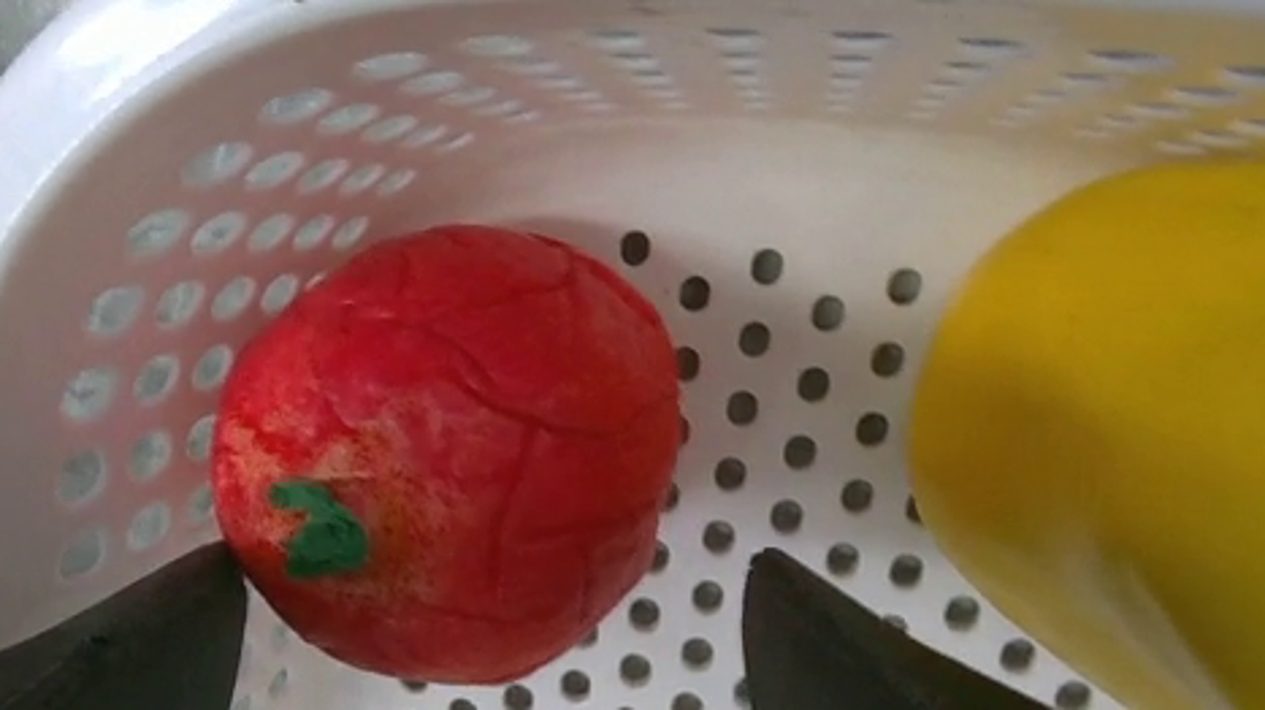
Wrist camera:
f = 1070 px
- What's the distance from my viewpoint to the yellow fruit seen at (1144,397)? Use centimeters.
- About 10.7 centimeters from the camera.
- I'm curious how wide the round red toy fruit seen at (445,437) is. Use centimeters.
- It's about 5.8 centimeters across.
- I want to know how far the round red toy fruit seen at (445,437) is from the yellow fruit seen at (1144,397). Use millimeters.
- Somewhere around 74 millimeters.
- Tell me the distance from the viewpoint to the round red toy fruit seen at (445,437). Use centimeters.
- Depth: 12.4 centimeters.
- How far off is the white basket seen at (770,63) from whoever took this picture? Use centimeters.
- 11.2 centimeters or so.
